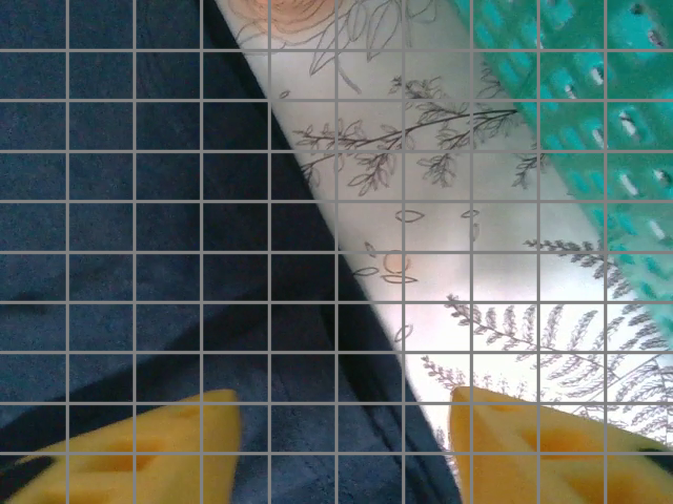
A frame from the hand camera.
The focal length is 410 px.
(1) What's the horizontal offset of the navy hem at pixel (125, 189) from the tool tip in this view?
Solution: 6.6 cm to the left
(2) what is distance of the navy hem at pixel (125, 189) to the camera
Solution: Approximately 12.5 cm
